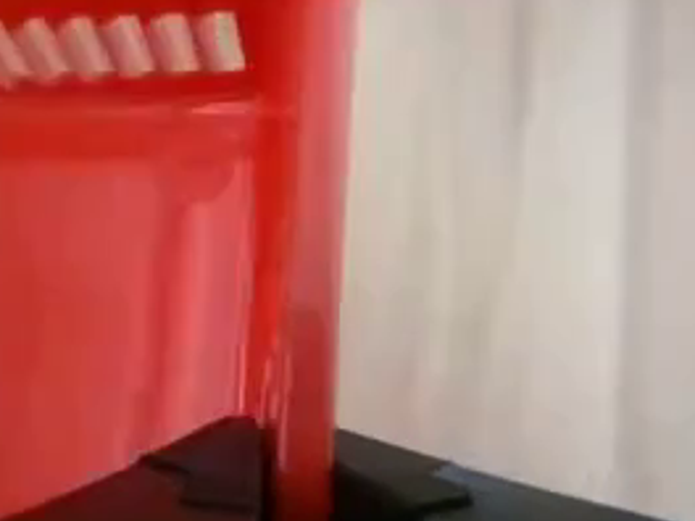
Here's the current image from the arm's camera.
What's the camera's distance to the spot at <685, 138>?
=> About 201 mm
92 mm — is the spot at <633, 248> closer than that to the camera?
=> No
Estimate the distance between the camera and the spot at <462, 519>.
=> About 65 mm
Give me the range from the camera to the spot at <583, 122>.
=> About 198 mm
